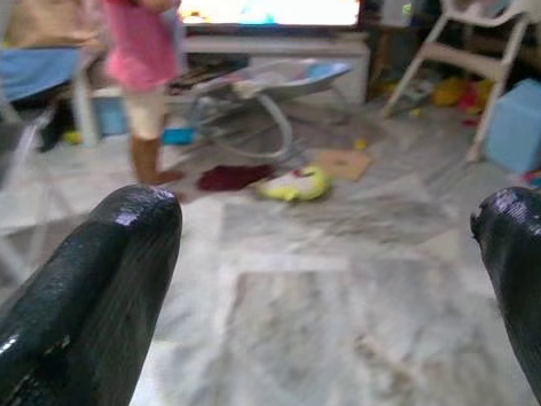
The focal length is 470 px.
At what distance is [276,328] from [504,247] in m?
1.082

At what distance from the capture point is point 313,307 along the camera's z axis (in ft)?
3.886

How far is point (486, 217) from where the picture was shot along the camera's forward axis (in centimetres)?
10.0

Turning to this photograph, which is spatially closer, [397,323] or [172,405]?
[172,405]

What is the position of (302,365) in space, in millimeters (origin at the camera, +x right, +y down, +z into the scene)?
(70, 357, 1044)

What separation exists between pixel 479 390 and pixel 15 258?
100.3 centimetres

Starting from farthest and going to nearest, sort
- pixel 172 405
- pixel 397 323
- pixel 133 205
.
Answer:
pixel 397 323
pixel 172 405
pixel 133 205

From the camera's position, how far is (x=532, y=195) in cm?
9.4

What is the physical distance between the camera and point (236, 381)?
101.5 cm

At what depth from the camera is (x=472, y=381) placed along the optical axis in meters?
1.007

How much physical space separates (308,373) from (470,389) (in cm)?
34.6

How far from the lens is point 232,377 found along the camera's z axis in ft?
3.358

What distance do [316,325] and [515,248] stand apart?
1094 millimetres

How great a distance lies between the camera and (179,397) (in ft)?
3.246

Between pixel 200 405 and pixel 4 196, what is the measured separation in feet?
1.867

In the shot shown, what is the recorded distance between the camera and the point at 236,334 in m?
1.120

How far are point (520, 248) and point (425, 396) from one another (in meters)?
1.018

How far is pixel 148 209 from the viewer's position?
0.090 meters

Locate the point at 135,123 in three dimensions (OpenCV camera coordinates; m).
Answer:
(-0.390, -0.233, 1.363)

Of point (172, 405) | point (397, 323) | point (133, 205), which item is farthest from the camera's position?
point (397, 323)

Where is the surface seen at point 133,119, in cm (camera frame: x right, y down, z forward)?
(-39.5, -24.2, 136.0)
